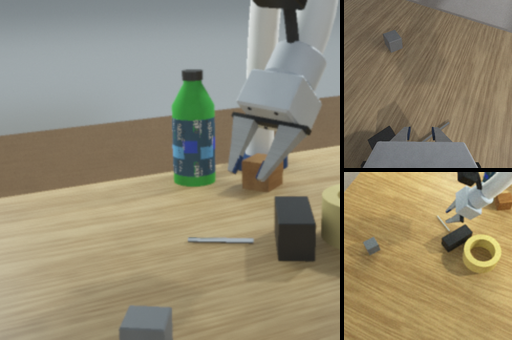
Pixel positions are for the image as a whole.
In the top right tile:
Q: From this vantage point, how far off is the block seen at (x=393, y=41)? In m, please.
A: 0.310
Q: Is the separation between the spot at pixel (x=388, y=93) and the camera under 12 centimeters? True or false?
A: False.
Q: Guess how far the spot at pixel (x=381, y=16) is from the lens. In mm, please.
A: 408
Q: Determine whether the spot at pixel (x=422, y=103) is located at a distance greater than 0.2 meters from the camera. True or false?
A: True.
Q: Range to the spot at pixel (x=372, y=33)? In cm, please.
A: 36.7
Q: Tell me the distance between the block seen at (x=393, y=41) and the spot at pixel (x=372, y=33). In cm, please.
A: 10.5
